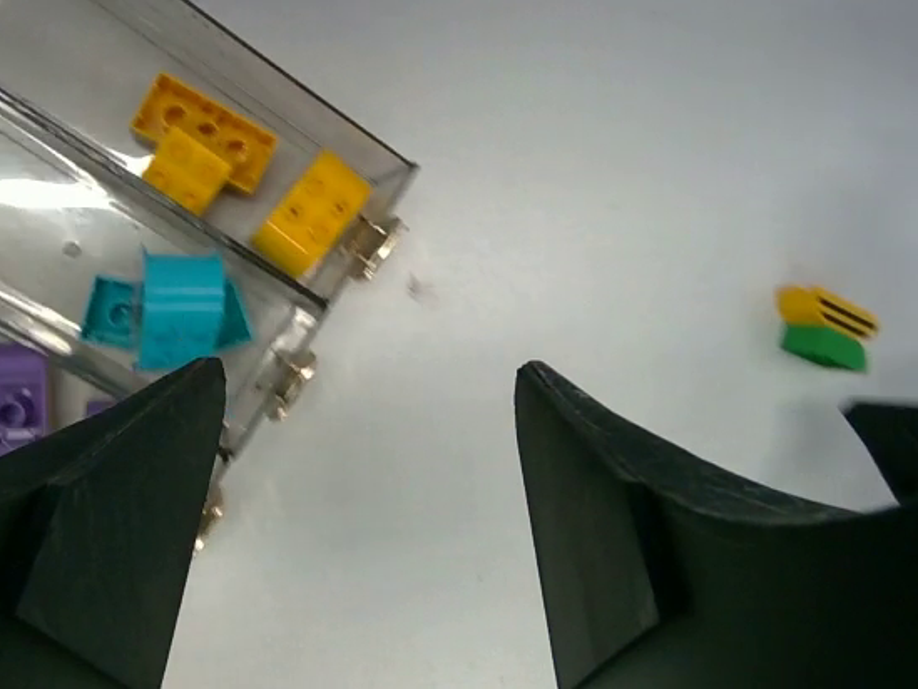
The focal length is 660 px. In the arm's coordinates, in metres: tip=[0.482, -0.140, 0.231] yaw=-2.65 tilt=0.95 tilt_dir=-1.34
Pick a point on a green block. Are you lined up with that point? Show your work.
Green block: at (825, 347)
Going straight down, the gripper lands at: (252, 340)
Gap right in the image ~ 0.374 m
Gap up in the image ~ -0.006 m
Image right, in the arm's axes = (cos(yaw), sin(yaw)) = (cos(-2.65), sin(-2.65)) = (-0.882, -0.472)
Image up, in the arm's axes = (-sin(yaw), cos(yaw)) = (0.472, -0.882)
Move = gap right * image right + gap up * image up = 0.374 * (-0.882, -0.472) + (-0.006) * (0.472, -0.882) = (-0.333, -0.171) m
Goal = tip + move = (0.482, -0.140) + (-0.333, -0.171) = (0.149, -0.311) m
Distance to move = sqrt((-0.333)**2 + (-0.171)**2) = 0.374 m
Lined up (within 0.02 m)? 0.374 >= 0.02, so no
